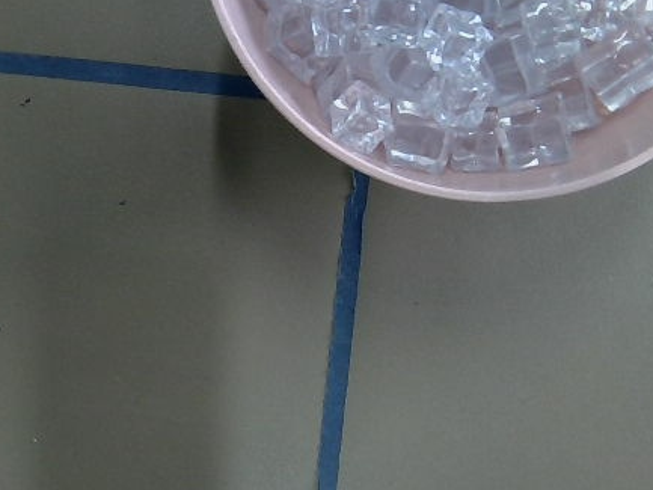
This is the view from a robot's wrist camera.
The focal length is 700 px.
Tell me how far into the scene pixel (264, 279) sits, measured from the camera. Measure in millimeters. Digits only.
332

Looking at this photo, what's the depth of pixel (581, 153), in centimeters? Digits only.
26.3

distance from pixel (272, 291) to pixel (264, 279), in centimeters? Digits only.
0.7

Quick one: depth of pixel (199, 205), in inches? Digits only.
13.0

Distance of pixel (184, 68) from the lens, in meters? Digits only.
0.327

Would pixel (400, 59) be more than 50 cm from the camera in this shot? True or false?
False

